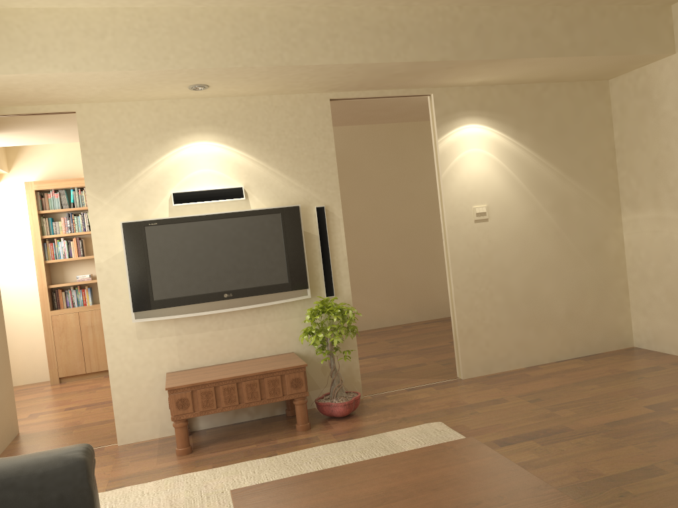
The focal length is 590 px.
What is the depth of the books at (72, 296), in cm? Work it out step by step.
Edges: (72, 286), (74, 307)
Physical span ≈ 25.9 cm
Span in pixels = √((74 − 72)² + (307 − 286)²) = 21 px
Distance = focal length × physical span ÷ span in pixels = 590 × 25.9 ÷ 21 = 727.7 cm
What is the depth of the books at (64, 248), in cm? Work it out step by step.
Edges: (65, 240), (63, 258)
Physical span ≈ 23.4 cm
Span in pixels = √((65 − 63)² + (258 − 240)²) = 18 px
Distance = focal length × physical span ÷ span in pixels = 590 × 23.4 ÷ 18 = 767.0 cm
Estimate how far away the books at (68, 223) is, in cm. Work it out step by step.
Edges: (68, 213), (68, 233)
Physical span ≈ 25.1 cm
Span in pixels = 233 − 213 = 20 px
Distance = focal length × physical span ÷ span in pixels = 590 × 25.1 ÷ 20 = 740.5 cm
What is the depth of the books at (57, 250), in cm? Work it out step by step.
Edges: (56, 239), (55, 259)
Physical span ≈ 25.0 cm
Span in pixels = √((56 − 55)² + (259 − 239)²) = 20 px
Distance = focal length × physical span ÷ span in pixels = 590 × 25.0 ÷ 20 = 737.5 cm
